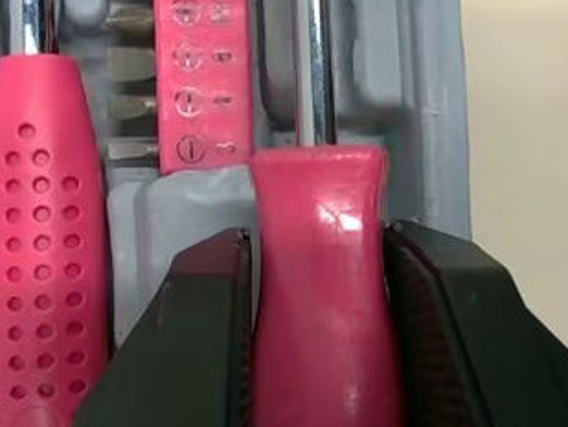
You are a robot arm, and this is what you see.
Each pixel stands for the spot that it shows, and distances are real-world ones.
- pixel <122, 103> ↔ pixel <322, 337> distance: 2 inches
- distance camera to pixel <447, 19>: 5 inches
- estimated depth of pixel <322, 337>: 3 inches
